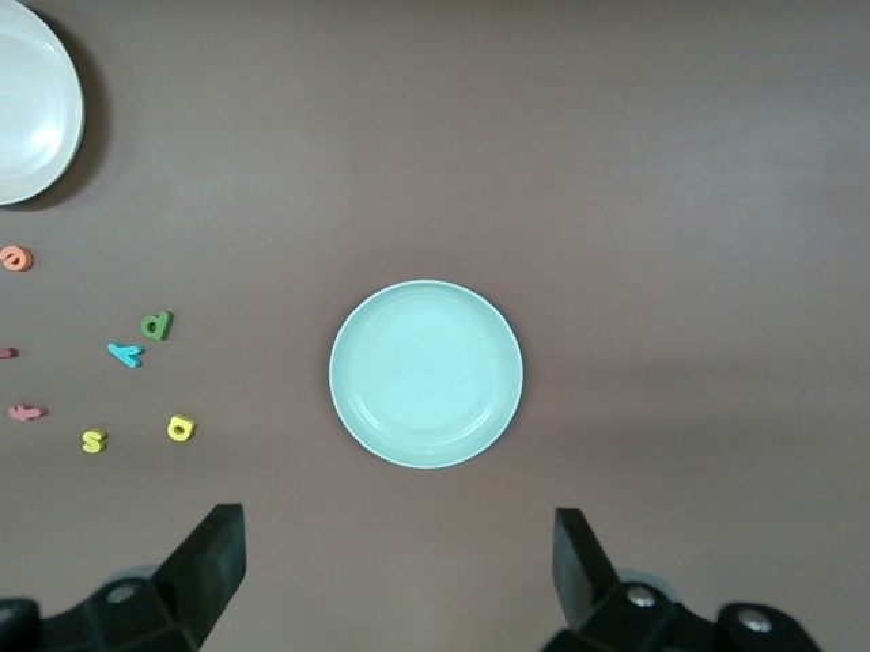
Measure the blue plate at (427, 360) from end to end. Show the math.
Actual size ≈ 19.9 cm
Endpoints: (329, 374), (522, 374)
Apparent size = 522 - 329 = 193 px
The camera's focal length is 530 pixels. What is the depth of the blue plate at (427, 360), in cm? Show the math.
Distance from the camera = focal length × actual size / apparent size = 530 × 19.9 / 193 = 54.6 cm
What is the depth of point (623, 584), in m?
0.109
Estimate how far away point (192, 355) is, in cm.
56.5
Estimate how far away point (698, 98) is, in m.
0.521
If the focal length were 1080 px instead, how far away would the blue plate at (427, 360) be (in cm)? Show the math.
Distance from the camera = focal length × actual size / apparent size = 1080 × 19.9 / 193 = 111.4 cm
